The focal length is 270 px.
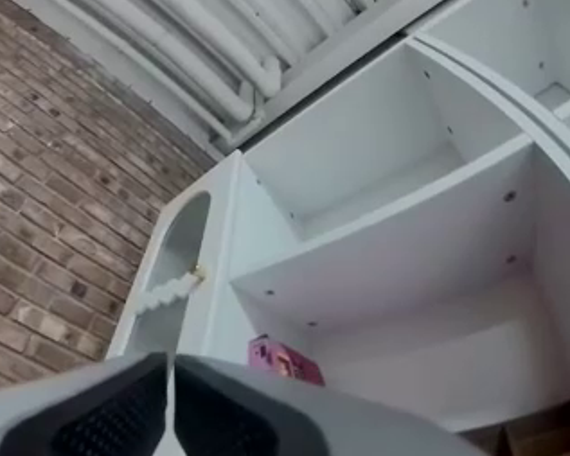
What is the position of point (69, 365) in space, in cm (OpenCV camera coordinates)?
(-44.7, 32.1, 43.1)

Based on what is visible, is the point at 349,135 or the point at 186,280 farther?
the point at 349,135

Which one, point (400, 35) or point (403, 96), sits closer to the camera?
point (403, 96)

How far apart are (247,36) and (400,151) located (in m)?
1.08

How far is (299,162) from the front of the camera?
24.15 inches

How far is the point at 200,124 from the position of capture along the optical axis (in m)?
1.34

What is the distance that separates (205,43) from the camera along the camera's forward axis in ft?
3.81

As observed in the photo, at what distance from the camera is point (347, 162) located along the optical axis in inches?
24.42

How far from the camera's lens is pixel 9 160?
0.44m

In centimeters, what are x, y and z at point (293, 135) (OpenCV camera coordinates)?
(2.5, -19.0, 56.6)

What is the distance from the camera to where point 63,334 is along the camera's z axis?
17.52 inches

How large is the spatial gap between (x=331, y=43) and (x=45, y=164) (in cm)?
131.5

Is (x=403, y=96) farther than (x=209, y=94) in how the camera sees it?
No

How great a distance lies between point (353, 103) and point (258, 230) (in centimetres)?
30.7

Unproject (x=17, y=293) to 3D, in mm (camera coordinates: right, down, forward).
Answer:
(-553, 153, 380)

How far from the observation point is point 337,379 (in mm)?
440

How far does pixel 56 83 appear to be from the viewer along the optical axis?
64.4 cm

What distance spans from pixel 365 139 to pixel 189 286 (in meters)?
0.46

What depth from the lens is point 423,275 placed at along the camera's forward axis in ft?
1.21

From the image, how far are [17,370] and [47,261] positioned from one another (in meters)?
0.27

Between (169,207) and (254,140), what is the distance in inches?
36.39

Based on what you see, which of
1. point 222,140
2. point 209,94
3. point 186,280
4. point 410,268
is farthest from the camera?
point 222,140

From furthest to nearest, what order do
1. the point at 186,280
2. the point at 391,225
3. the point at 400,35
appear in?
the point at 400,35
the point at 186,280
the point at 391,225
